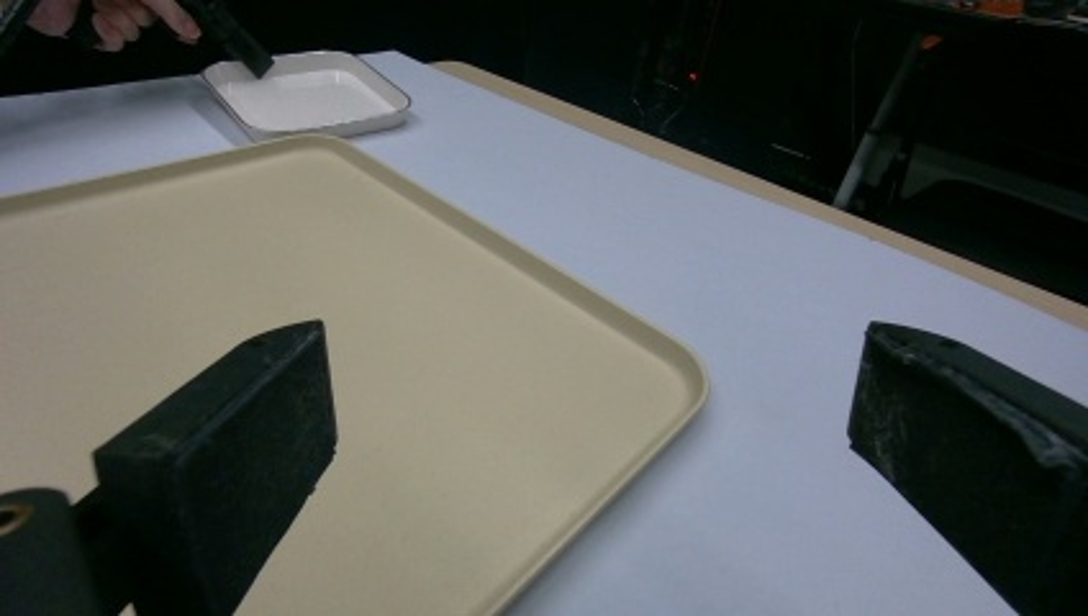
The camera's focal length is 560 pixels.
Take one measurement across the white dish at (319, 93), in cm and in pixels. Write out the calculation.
Real size ≈ 16.4 cm
Edge pixels: (220, 99), (402, 89)
Size in the image = √((402 - 220)² + (99 - 89)²) = 182 px
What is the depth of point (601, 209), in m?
0.428
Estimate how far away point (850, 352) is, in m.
0.318
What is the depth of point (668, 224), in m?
0.418
